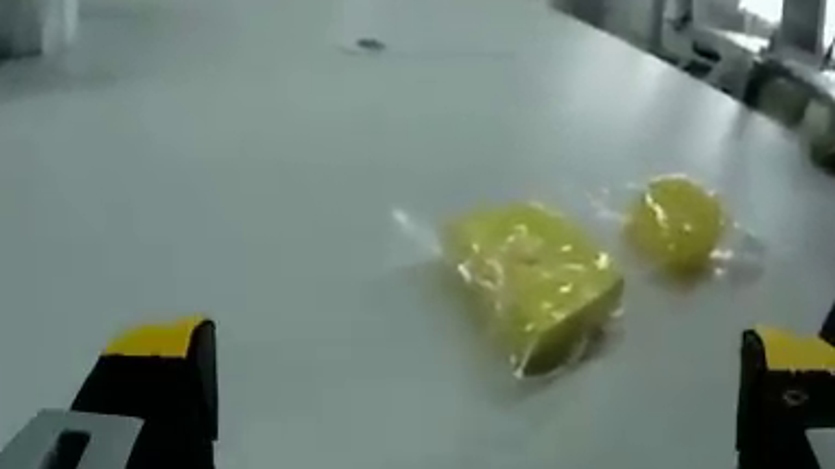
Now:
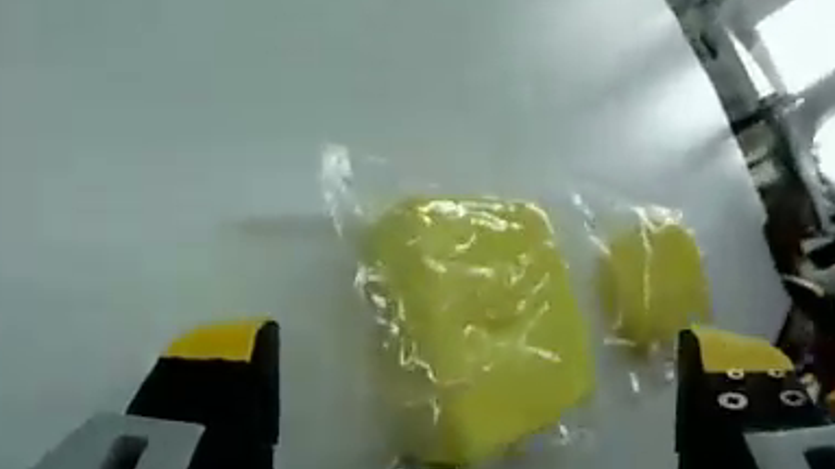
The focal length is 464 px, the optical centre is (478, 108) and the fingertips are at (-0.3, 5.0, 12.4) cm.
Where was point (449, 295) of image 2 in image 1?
[498, 254]
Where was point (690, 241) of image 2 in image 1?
[696, 188]
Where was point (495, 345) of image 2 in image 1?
[538, 270]
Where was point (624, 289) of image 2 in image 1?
[648, 236]
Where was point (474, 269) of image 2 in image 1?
[507, 238]
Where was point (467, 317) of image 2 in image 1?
[514, 261]
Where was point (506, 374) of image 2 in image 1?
[552, 282]
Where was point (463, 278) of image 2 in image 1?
[505, 243]
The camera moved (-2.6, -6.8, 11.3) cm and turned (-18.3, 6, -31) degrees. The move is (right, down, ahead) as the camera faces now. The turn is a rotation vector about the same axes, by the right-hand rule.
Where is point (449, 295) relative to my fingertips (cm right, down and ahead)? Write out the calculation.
In image 1: (498, 254)
Lens distortion: small
Without the rotation = (498, 254) rotated by (18.3, -6, 31) degrees = (415, 86)
Shift in y = 86 - 295 = -209 px
Pixels from centre = 86 - 108 = -22 px
Depth = (focal length * move down - pixels from centre * move ahead) / shift = (464 * (-6.8) - (-22) * 11.3) / (-209) = (-3155.2 - (-248.6)) / (-209) = -2906.6 / (-209) = 13.9 cm
Right of the camera ≈ -0.9 cm
Down from the camera ≈ 6.0 cm
From the fingertips = (right, down, depth) - fingertips = (-0.9, 6.0, 13.9) - (-0.3, 5.0, 12.4) = (-0.6, 1.0, 1.5) cm
Would the fingertips close on that exact spot? maybe
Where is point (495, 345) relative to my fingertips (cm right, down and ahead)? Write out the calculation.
In image 1: (538, 270)
Lens distortion: large, but it mostly cancels out here
Without the rotation = (538, 270) rotated by (18.3, -6, 31) degrees = (440, 117)
Shift in y = 117 - 345 = -228 px
Pixels from centre = 117 - 108 = 9 px
Depth = (focal length * move down - pixels from centre * move ahead) / shift = (464 * (-6.8) - 9 * 11.3) / (-228) = (-3155.2 - 101.7) / (-228) = -3256.9 / (-228) = 14.3 cm
Right of the camera ≈ 0.6 cm
Down from the camera ≈ 8.1 cm
From the fingertips = (right, down, depth) - fingertips = (0.6, 8.1, 14.3) - (-0.3, 5.0, 12.4) = (0.9, 3.1, 1.9) cm
Would the fingertips close on that exact spot? no
